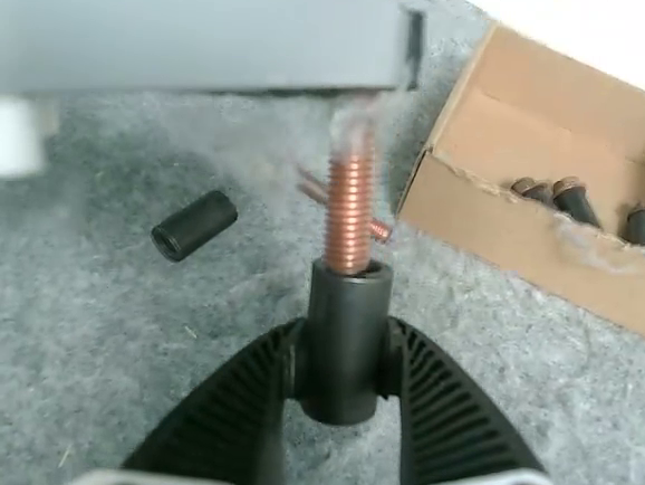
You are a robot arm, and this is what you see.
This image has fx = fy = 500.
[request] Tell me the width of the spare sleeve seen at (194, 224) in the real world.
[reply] 0.7 inches
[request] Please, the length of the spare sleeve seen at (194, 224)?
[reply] 1.5 inches
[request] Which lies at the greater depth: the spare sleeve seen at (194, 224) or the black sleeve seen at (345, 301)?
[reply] The spare sleeve
